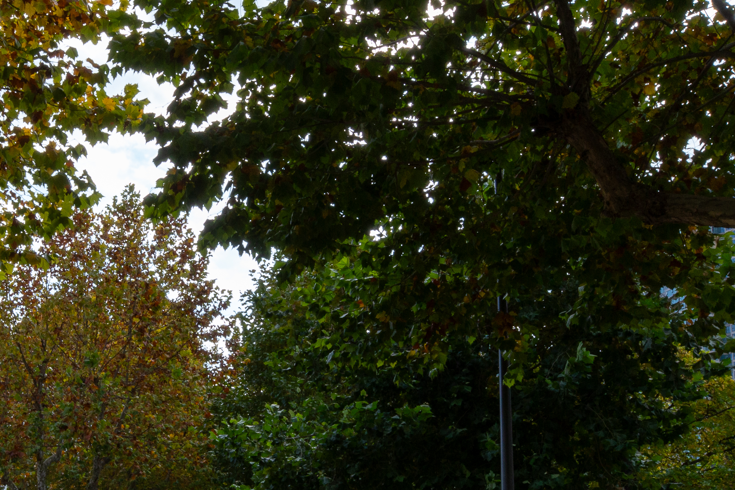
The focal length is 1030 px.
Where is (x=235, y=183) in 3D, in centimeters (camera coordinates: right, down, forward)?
(-105, -48, 806)

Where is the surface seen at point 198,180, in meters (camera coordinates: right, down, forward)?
(-1.31, -0.49, 7.87)

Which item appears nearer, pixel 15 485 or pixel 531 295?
pixel 531 295

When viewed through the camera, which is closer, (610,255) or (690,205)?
(690,205)

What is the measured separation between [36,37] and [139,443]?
16.8 metres

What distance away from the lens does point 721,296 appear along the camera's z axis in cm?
1009

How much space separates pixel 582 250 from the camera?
10.4 m

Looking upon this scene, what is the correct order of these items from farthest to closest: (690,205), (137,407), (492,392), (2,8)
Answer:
(137,407) → (492,392) → (2,8) → (690,205)

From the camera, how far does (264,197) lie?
8304mm

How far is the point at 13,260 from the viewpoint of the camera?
1112 cm

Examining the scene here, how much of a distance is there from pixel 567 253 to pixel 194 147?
4.30 metres

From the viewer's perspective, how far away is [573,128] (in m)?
8.31

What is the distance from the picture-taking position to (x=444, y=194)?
32.1ft

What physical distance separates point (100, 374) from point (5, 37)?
14.3 meters

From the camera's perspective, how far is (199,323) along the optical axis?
28.0m

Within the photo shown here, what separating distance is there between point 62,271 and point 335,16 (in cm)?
1746

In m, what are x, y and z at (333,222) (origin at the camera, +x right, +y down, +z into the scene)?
(-0.30, -0.18, 8.64)

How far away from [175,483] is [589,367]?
25.0 m

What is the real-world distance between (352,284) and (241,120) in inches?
150

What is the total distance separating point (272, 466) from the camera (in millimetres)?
18794

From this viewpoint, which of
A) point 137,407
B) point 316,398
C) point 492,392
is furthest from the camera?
point 137,407

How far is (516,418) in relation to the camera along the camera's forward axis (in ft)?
54.5

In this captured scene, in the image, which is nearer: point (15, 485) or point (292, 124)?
point (292, 124)
